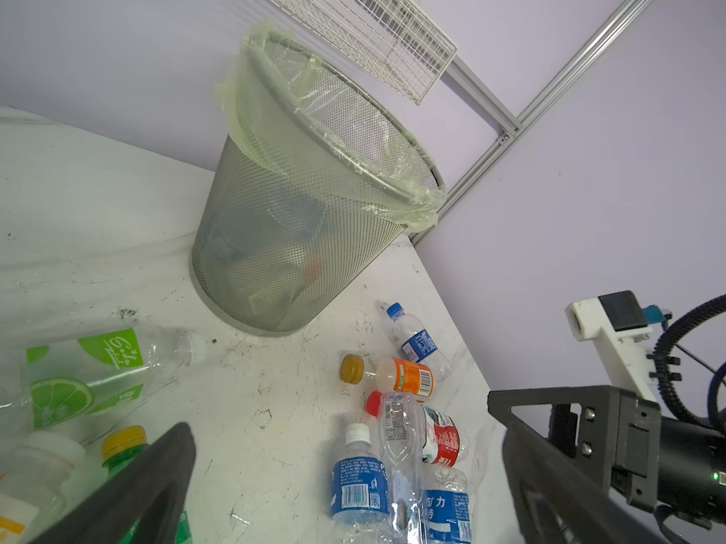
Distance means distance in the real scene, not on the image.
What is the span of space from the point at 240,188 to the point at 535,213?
2.330 ft

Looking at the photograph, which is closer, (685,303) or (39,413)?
(39,413)

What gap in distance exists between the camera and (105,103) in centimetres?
45.7

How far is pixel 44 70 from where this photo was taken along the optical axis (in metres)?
0.405

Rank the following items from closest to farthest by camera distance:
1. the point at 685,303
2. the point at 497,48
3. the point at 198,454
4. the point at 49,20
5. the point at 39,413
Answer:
the point at 39,413 → the point at 198,454 → the point at 49,20 → the point at 685,303 → the point at 497,48

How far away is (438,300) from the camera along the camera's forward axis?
82.7cm

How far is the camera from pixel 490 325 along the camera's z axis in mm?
812

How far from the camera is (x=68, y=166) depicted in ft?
1.316

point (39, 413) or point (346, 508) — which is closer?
point (39, 413)

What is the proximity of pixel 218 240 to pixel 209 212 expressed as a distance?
0.129 ft

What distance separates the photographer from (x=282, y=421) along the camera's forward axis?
0.379 metres

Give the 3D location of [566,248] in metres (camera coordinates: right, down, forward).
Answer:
(0.454, -0.050, 0.705)

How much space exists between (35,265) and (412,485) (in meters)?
0.487

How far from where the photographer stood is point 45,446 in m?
0.213

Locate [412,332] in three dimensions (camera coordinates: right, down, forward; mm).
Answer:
(92, 106, 589)

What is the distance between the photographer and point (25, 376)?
0.219 meters

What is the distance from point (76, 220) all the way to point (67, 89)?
0.215m
